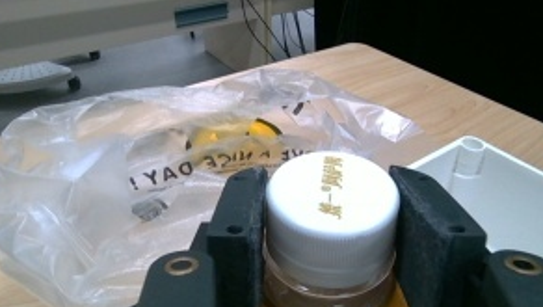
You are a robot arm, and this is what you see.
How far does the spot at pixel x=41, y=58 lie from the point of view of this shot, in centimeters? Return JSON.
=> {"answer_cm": 133.6}
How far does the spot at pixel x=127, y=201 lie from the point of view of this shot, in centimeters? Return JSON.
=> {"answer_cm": 29.4}
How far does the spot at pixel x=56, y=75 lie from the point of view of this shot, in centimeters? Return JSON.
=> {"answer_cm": 176.6}
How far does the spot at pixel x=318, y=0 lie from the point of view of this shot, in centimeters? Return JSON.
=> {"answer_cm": 148.8}
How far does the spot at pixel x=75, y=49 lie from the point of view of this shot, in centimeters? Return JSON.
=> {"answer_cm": 137.7}
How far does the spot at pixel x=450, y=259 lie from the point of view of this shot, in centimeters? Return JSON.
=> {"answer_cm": 6.6}
